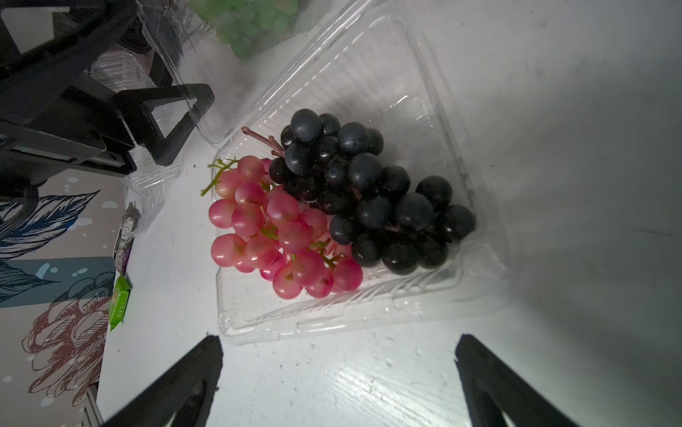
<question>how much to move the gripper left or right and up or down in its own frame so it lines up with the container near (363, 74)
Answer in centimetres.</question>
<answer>Go 1.7 centimetres to the right and 9.3 centimetres up.</answer>
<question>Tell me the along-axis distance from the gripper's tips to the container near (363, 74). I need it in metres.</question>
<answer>I'd say 0.142 metres.</answer>
